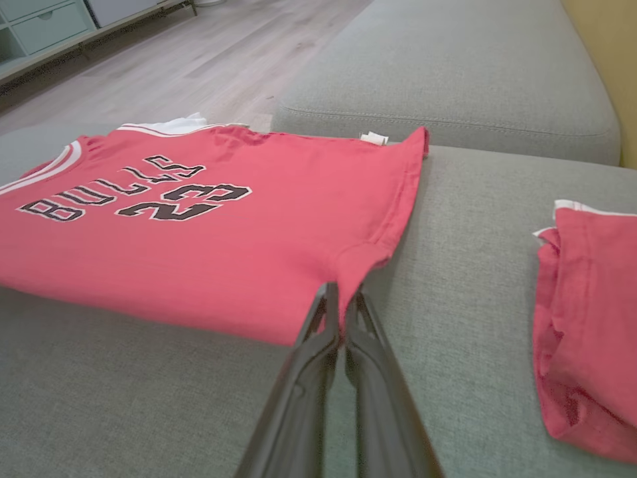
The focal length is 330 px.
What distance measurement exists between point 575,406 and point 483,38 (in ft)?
2.193

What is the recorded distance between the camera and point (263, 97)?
4.707 feet

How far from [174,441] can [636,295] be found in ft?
0.884

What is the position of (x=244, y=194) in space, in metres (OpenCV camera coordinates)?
(-0.064, -0.038, 0.291)

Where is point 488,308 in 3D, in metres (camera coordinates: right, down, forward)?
(0.112, 0.045, 0.205)

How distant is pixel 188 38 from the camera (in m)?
2.221

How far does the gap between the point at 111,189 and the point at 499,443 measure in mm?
354

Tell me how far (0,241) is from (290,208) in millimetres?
207

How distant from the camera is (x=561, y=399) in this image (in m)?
0.156

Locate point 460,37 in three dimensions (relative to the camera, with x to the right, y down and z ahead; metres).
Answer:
(0.267, -0.377, 0.619)

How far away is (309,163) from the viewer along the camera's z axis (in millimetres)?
337

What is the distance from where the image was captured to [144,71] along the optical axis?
1855mm

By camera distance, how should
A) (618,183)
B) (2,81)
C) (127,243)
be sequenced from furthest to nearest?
(2,81) > (618,183) > (127,243)

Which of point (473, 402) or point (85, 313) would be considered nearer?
point (473, 402)

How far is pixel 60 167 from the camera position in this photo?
35.3cm

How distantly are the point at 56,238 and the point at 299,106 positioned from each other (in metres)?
0.418

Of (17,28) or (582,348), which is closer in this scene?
(582,348)

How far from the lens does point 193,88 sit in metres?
1.593

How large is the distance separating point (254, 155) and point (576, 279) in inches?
12.17

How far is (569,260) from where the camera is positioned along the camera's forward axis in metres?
0.180

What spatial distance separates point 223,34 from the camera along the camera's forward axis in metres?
2.211

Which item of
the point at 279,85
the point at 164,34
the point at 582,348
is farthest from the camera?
the point at 164,34
